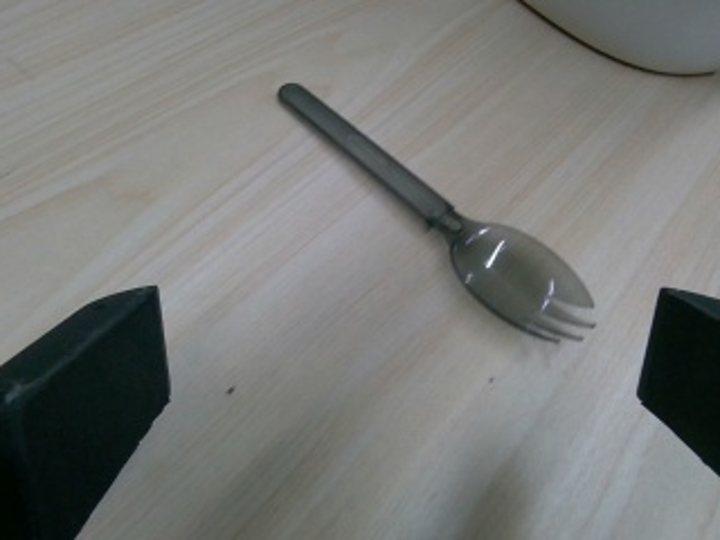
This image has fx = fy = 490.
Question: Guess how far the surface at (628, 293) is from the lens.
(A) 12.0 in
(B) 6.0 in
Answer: (B) 6.0 in

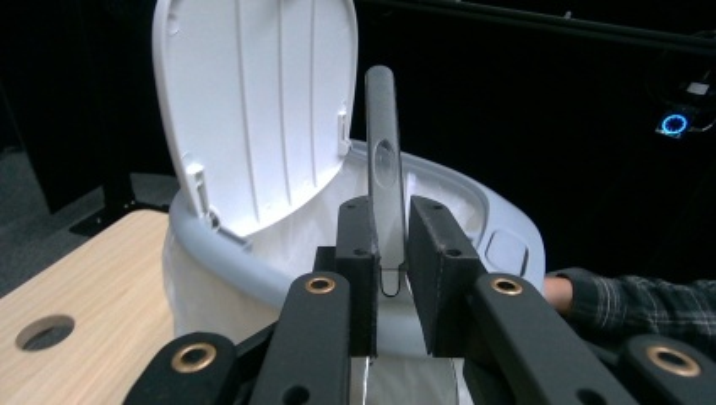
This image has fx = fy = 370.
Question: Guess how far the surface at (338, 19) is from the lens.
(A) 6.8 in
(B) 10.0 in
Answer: (B) 10.0 in

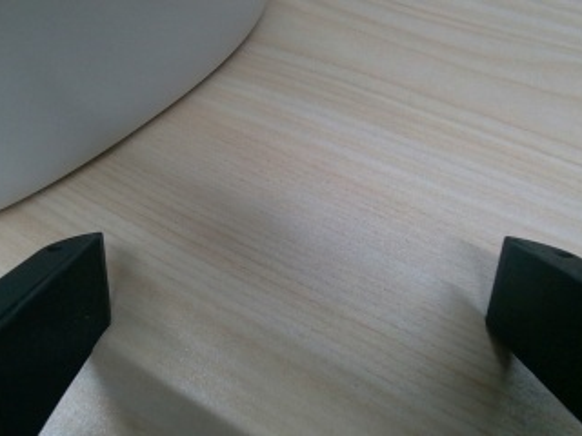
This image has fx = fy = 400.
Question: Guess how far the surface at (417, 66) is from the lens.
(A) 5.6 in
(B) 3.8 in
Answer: (A) 5.6 in

